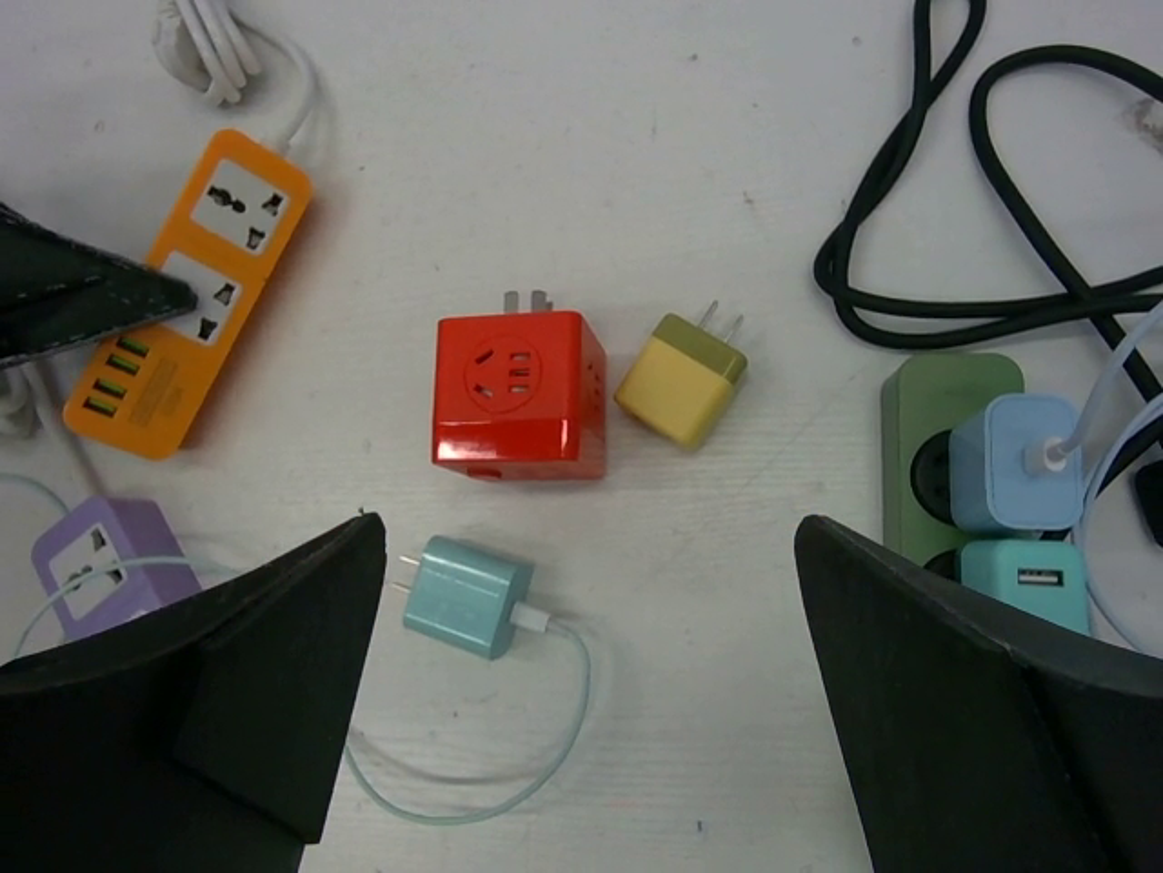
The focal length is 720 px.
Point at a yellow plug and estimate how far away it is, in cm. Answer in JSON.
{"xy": [680, 382], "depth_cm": 29.3}
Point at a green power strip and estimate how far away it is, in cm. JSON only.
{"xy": [934, 391], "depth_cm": 27.1}
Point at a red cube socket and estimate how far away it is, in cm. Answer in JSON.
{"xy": [518, 404], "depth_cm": 27.0}
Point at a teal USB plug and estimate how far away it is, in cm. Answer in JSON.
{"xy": [1036, 577], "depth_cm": 21.1}
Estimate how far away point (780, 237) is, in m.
0.322
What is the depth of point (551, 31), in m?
0.364
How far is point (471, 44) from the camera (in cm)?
37.3
